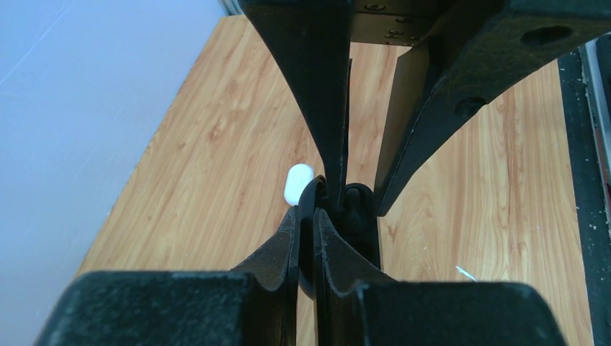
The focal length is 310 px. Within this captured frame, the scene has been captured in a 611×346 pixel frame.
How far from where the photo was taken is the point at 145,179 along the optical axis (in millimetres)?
585

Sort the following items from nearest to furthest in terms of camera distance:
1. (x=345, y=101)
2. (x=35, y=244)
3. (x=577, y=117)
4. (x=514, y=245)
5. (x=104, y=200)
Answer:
(x=345, y=101) < (x=514, y=245) < (x=577, y=117) < (x=35, y=244) < (x=104, y=200)

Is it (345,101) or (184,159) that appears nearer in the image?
(345,101)

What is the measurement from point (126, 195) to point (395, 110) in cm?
59.2

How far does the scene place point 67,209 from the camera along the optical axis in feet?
1.65

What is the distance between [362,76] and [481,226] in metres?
0.32

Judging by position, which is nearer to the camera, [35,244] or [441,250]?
[441,250]

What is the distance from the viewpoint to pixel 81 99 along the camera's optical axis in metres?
0.51

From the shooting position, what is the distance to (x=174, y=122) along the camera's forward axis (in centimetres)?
64.5

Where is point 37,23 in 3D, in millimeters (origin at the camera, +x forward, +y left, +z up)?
(444, 393, 220)

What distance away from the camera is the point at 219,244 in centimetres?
47.0

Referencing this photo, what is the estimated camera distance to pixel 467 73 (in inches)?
3.02

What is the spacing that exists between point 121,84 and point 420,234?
572mm

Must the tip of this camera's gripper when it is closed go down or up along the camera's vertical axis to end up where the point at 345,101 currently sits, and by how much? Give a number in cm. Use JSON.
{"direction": "up", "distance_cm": 4.0}

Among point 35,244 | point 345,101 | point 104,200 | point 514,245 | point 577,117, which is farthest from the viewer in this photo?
point 104,200

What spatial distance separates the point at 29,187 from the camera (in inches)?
17.76

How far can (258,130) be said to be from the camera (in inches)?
22.23

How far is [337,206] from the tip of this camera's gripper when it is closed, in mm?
15

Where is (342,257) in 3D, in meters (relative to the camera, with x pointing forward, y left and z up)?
(0.087, -0.009, -0.023)

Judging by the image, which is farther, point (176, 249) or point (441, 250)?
point (176, 249)

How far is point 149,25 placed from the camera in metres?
0.61

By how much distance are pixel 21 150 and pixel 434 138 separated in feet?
1.85

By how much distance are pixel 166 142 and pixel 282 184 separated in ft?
0.94

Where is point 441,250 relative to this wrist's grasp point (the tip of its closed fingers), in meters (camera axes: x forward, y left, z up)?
(0.230, -0.161, -0.074)

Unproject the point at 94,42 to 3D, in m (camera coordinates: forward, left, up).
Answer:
(0.516, 0.364, 0.225)

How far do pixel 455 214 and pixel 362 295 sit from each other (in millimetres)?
406

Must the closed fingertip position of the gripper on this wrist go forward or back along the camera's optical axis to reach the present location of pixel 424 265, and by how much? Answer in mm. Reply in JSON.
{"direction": "forward", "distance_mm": 227}
